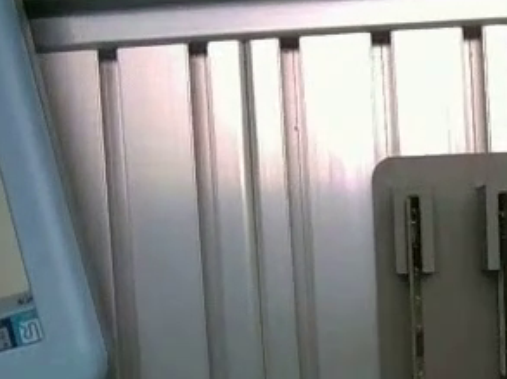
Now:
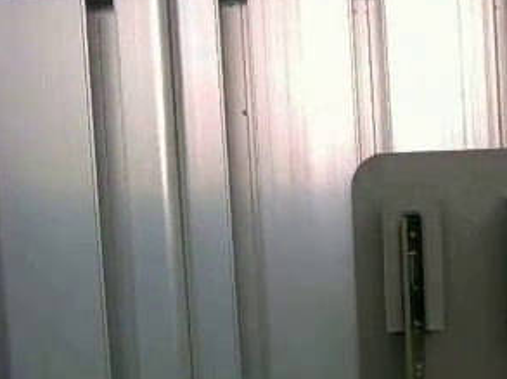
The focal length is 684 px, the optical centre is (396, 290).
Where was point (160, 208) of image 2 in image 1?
[239, 196]
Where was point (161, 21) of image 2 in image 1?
[240, 66]
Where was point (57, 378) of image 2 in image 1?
[168, 311]
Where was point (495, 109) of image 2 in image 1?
[470, 125]
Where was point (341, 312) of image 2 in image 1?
[364, 265]
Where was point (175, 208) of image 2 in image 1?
[249, 196]
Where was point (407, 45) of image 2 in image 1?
[409, 82]
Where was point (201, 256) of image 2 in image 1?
[268, 227]
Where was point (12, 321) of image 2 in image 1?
[137, 272]
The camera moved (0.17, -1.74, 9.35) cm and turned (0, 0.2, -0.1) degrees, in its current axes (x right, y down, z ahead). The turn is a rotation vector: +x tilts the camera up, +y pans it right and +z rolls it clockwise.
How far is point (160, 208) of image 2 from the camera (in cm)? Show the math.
In image 1: (239, 196)
Lens distortion: small
Corrected for the turn = (239, 196) rotated by (0, -0.2, 0.1) degrees = (237, 196)
Shift in x = 237 − 160 = 77 px
Pixels from centre = 237 − 396 = -159 px
Depth = (focal length × move right − pixels from centre × move ahead) ÷ shift = (684 × 0.17 − (-159) × 9.35) ÷ 77 = (116.28 − (-1486.65)) ÷ 77 = 1602.93 ÷ 77 = 20.8 cm
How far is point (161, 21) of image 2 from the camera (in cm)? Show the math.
In image 1: (240, 66)
Lens distortion: small
Corrected for the turn = (240, 66) rotated by (0, -0.2, 0.1) degrees = (238, 66)
Shift in x = 238 − 161 = 77 px
Pixels from centre = 238 − 396 = -158 px
Depth = (focal length × move right − pixels from centre × move ahead) ÷ shift = (684 × 0.17 − (-158) × 9.35) ÷ 77 = (116.28 − (-1477.3)) ÷ 77 = 1593.58 ÷ 77 = 20.7 cm
